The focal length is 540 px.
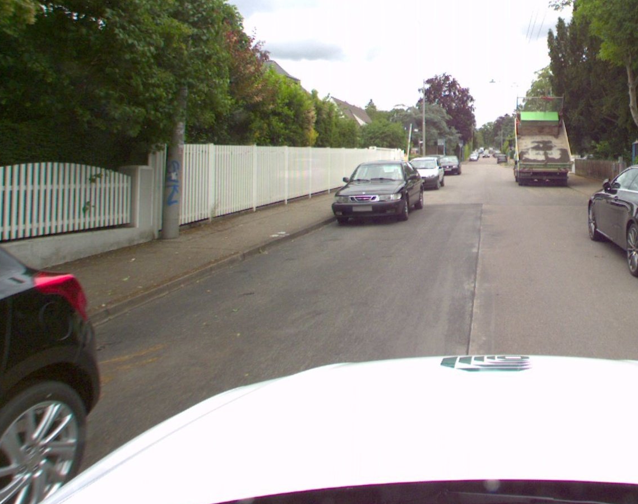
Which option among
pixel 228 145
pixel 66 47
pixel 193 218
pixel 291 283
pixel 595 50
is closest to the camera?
pixel 291 283

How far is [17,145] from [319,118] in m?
12.1

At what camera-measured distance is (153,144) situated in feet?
31.7

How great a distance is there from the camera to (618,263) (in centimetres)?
696

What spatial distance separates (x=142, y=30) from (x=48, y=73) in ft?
4.28

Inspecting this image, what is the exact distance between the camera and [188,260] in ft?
28.6

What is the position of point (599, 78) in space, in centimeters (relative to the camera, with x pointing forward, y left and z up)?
(2305, -1327, 800)

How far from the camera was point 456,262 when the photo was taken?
765 cm

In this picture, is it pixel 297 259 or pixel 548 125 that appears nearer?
pixel 297 259

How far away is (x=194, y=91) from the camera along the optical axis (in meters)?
10.1

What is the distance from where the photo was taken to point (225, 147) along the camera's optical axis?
12.9 meters

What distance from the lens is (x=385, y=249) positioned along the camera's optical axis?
9.14 meters

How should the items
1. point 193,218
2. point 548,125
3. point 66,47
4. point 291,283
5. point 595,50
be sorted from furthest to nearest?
point 548,125
point 595,50
point 193,218
point 66,47
point 291,283

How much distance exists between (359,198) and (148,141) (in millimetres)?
4347

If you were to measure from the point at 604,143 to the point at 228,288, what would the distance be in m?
26.5

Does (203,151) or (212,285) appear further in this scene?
(203,151)

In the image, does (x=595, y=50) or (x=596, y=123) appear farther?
(x=596, y=123)

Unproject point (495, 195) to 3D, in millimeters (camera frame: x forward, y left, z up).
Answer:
(18522, -6168, 1816)

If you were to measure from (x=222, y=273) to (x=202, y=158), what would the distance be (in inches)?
173

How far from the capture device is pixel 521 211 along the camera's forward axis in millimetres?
13534

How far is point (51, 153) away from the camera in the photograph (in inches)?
352

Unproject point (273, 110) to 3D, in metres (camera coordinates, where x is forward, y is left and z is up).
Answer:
(15.02, 1.16, 3.71)

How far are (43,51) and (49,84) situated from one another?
84 centimetres
